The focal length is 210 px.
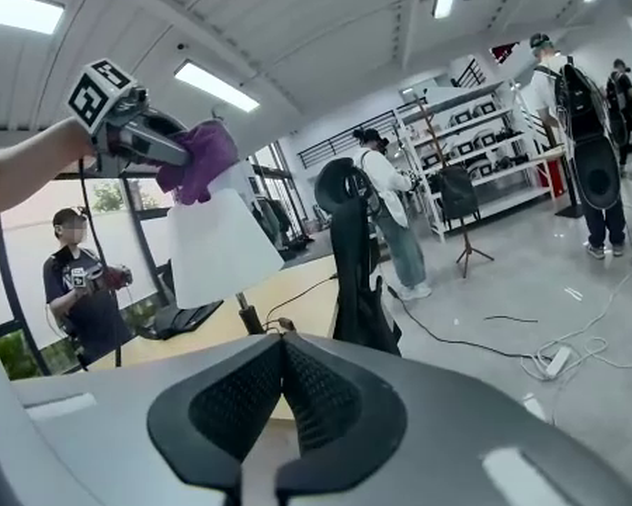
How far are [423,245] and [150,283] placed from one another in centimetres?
388.3

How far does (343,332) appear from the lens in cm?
62.3

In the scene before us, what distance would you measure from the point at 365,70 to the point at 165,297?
15.505 ft

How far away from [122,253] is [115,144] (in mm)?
2898

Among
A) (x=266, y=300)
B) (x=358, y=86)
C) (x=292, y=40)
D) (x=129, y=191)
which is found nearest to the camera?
(x=266, y=300)

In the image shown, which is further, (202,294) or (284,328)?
(284,328)

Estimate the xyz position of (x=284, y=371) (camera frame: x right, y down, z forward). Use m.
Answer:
(-0.015, 0.062, 0.103)

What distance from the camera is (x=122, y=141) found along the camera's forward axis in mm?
183

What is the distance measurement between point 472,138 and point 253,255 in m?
3.616

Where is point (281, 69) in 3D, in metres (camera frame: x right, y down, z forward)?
(-0.364, -2.324, 2.104)

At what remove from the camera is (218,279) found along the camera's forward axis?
28.5 centimetres

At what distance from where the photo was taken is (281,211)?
472.0 cm

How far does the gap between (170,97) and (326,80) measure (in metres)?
2.343

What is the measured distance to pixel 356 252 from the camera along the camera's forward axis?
2.107 feet

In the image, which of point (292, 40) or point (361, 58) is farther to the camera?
point (361, 58)

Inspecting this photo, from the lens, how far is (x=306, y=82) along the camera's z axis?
102.56 inches

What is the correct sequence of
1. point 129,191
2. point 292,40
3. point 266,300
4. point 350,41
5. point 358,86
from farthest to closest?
1. point 358,86
2. point 129,191
3. point 350,41
4. point 292,40
5. point 266,300

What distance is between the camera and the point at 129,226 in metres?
2.207

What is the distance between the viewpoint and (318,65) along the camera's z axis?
2285 mm

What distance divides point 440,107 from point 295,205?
3.879 m

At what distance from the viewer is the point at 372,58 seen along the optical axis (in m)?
2.492

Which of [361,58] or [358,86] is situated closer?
[361,58]

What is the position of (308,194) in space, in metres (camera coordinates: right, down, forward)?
(-0.185, -1.543, 5.487)
